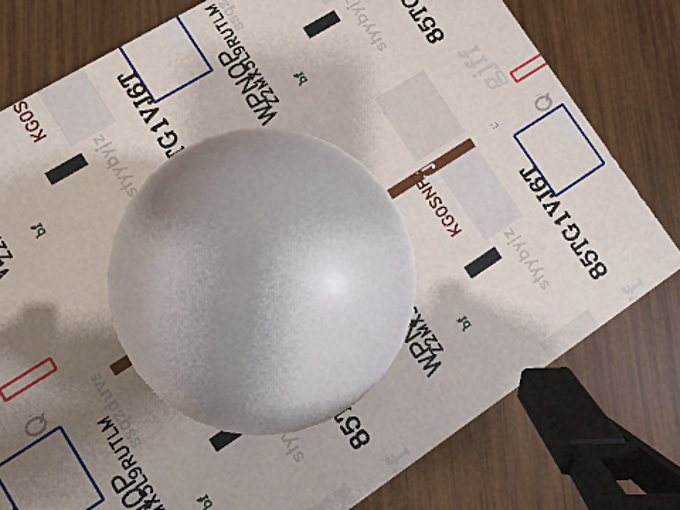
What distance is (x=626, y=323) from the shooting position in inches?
6.96

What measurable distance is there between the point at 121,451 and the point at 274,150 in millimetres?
97

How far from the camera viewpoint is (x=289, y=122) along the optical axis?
6.17 inches

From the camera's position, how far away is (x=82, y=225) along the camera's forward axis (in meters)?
0.143

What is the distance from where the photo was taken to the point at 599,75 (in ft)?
0.615

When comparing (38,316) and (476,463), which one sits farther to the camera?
(476,463)

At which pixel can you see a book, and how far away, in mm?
[60,176], 144 mm

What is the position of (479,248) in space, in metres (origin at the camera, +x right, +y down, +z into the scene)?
(0.042, -0.002, 0.161)

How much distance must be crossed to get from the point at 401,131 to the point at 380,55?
25mm

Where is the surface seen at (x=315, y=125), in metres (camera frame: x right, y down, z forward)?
(-0.008, -0.040, 0.158)

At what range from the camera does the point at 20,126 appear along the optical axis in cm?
14.4

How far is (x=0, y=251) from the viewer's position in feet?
0.455

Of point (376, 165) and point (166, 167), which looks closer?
point (166, 167)

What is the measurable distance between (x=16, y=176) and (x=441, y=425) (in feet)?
0.464

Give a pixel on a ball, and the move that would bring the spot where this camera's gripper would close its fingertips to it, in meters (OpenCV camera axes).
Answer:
(261, 281), offset (0.007, -0.021, -0.013)

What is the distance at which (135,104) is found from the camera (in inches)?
5.91

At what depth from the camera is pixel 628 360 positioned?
17.5 centimetres

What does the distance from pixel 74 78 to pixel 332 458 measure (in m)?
0.133
